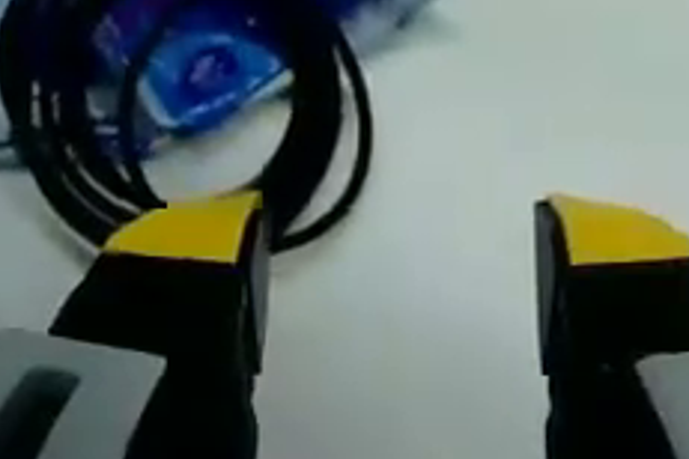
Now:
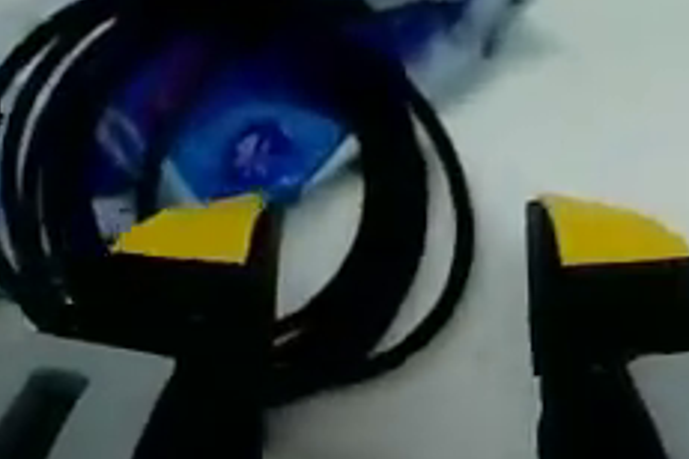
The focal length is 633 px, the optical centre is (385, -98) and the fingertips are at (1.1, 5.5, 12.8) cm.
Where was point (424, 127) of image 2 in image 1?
[347, 73]
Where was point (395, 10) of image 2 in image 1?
out of view
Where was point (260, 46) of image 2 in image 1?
out of view
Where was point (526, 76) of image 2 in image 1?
[429, 49]
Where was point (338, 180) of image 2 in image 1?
[272, 101]
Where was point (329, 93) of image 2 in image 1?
[277, 35]
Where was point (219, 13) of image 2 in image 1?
out of view
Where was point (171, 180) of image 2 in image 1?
[144, 92]
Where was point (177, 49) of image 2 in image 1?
out of view
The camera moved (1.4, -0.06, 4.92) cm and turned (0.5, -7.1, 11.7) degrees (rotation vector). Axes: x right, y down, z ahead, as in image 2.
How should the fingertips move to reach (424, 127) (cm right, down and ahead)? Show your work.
In image 1: (347, 73)
Lens distortion: too large to triangulate
Estimated depth ≈ 14.6 cm
Right of the camera ≈ 1.0 cm
Down from the camera ≈ 5.4 cm
Offset = (right, down, depth) − fingertips = (1.0, 5.4, 14.6) − (1.1, 5.5, 12.8) = (-0.1, -0.1, 1.8) cm
Between the fingers? no
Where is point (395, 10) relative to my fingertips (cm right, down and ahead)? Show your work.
In image 1: out of view, so can't triangulate
Estimated depth ≈ 15.9 cm
Right of the camera = (x − centre x) × depth ÷ focal length = (395 − 385) × 15.9 ÷ 633 = 0.3 cm
Down from the camera = (y − centre y) × depth ÷ focal length = (10 − (-98)) × 15.9 ÷ 633 = 2.7 cm
Offset = (right, down, depth) − fingertips = (0.3, 2.7, 15.9) − (1.1, 5.5, 12.8) = (-0.8, -2.8, 3.1) cm
Between the fingers? no
